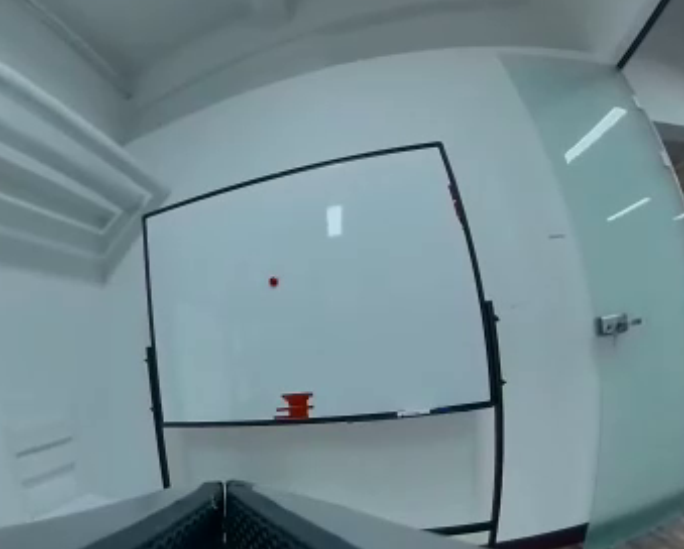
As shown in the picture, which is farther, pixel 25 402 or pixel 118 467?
pixel 118 467

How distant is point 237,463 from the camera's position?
1.20m

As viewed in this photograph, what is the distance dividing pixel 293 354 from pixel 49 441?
47.04 inches

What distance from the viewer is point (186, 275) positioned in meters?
1.06

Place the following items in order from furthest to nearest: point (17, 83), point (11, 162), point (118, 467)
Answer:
point (118, 467)
point (11, 162)
point (17, 83)

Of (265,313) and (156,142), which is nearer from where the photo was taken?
(265,313)

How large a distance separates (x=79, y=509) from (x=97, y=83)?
2.60 meters

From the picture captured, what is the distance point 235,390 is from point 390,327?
56.9 cm

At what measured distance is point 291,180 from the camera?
1.14 metres

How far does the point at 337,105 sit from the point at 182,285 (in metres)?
1.20

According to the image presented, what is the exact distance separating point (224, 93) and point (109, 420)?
2.05 meters

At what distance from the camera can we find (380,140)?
1506 mm

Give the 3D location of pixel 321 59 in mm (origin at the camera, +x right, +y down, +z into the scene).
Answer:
(-37, -1237, 1682)

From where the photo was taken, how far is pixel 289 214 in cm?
110.7

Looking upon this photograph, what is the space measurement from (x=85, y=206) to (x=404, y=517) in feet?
7.42

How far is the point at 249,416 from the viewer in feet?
3.12

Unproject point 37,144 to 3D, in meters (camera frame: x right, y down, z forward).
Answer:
(-1.144, -0.613, 0.813)

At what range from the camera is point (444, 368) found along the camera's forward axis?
99.0cm

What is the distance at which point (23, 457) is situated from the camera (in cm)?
64.1

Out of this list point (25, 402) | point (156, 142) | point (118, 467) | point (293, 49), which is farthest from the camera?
point (293, 49)

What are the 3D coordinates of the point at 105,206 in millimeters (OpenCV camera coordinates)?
(-1287, -450, 1399)

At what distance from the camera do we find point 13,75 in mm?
546

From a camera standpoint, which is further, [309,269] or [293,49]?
[293,49]
